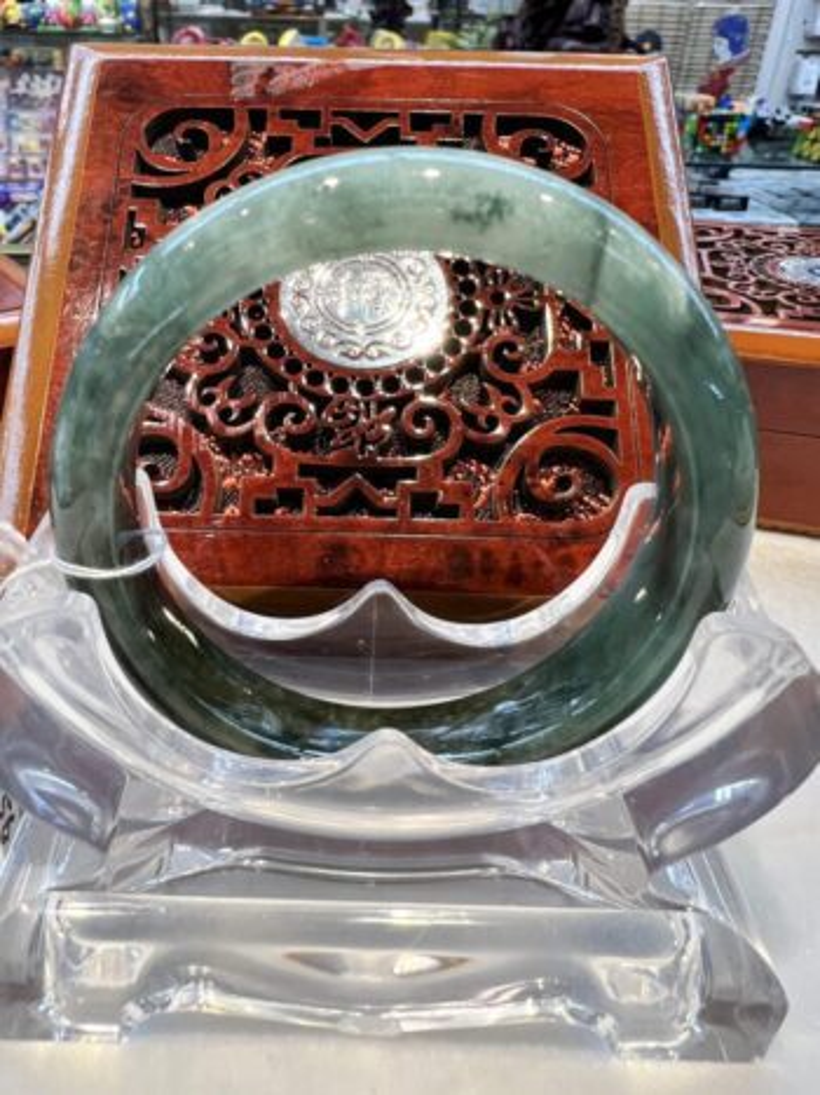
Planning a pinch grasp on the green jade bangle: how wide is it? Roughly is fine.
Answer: approx. 73 mm
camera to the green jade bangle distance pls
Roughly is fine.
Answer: approx. 154 mm
